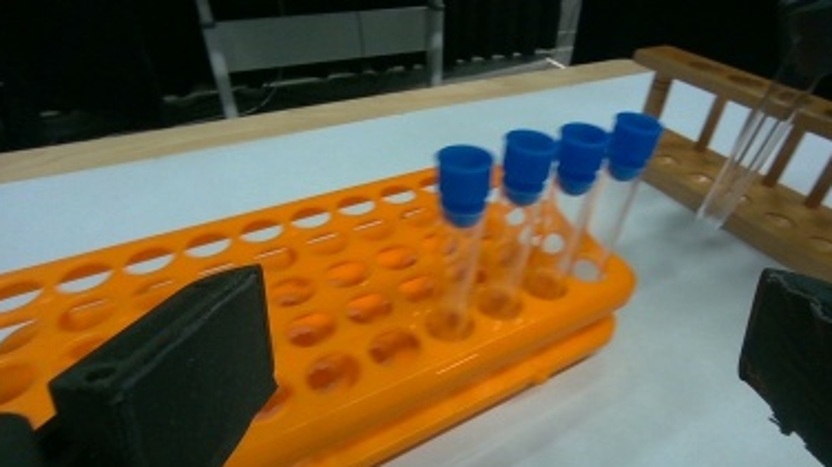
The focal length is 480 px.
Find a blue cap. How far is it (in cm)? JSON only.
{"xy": [465, 160], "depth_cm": 13.5}
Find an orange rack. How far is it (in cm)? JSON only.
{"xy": [379, 384], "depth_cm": 15.5}
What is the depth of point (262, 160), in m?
0.36
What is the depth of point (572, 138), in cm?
15.3
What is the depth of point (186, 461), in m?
0.06
